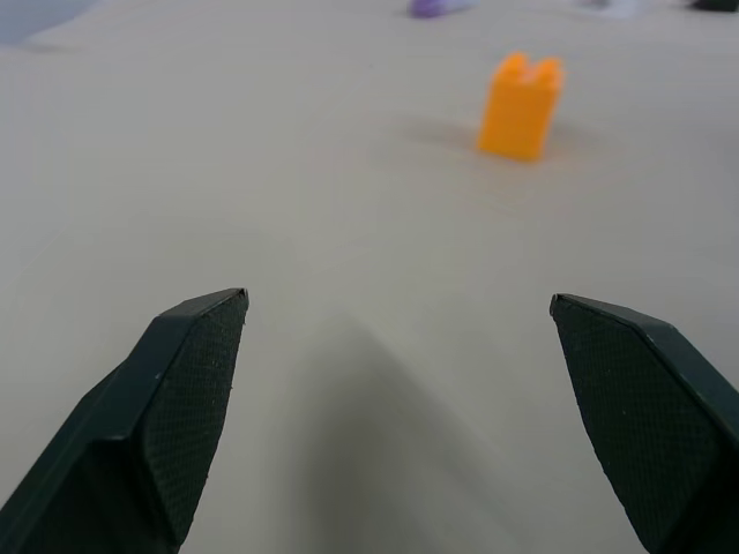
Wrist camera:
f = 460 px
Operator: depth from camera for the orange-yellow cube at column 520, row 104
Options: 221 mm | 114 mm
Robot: 221 mm
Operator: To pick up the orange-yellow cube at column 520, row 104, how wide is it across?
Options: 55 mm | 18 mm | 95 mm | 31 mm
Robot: 31 mm
